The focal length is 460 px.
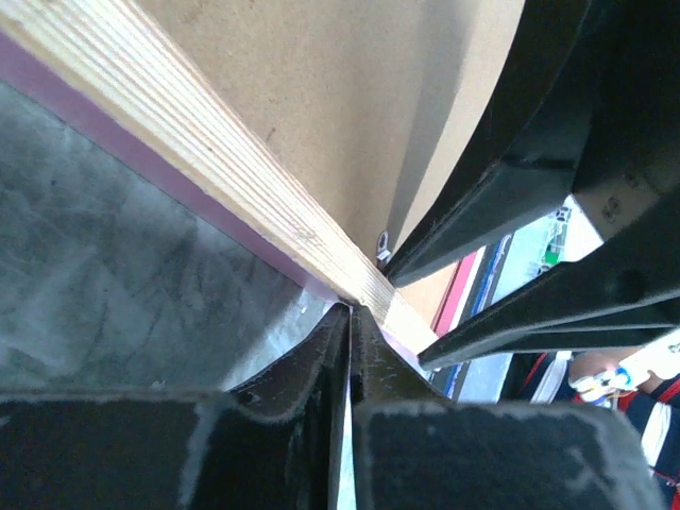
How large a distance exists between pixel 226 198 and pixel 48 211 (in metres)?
0.031

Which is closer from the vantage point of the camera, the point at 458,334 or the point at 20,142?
the point at 20,142

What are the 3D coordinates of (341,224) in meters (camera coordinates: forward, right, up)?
(0.158, 0.001, 0.010)

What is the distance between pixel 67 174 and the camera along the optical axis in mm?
82

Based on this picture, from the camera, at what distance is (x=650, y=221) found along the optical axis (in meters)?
0.096

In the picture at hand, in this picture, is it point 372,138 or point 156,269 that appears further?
point 372,138

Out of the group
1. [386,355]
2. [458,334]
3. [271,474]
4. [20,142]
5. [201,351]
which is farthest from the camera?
[458,334]

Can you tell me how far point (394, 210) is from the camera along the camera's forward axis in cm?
18.9

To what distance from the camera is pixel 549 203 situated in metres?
0.157

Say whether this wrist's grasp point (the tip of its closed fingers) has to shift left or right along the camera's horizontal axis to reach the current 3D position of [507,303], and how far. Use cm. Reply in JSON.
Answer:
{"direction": "right", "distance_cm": 4.5}

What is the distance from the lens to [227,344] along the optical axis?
13.1 cm

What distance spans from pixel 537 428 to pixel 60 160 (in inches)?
3.29

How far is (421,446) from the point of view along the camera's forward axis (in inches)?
1.22

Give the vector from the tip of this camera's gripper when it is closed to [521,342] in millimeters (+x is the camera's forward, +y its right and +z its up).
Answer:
(2, 58, -11)

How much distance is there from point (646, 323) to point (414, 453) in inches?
5.16

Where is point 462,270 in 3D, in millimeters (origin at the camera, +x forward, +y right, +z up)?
(278, 76, -9)

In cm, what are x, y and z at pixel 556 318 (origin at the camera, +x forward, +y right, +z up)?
(11.9, 5.8, -1.7)

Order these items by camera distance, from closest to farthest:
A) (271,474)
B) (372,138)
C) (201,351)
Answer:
(271,474), (201,351), (372,138)

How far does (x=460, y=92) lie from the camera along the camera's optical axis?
22.0cm

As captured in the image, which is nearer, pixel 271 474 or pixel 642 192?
pixel 271 474

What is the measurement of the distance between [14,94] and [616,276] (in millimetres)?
124

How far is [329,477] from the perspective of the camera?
3.38 inches

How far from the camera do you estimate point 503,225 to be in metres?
0.160

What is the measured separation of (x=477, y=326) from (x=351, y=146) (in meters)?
0.072

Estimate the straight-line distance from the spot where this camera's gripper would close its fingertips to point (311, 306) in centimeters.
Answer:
2.0

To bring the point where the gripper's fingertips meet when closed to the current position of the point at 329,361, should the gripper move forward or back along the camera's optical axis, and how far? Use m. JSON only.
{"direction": "back", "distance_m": 0.052}

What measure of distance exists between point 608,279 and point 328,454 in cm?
7.8
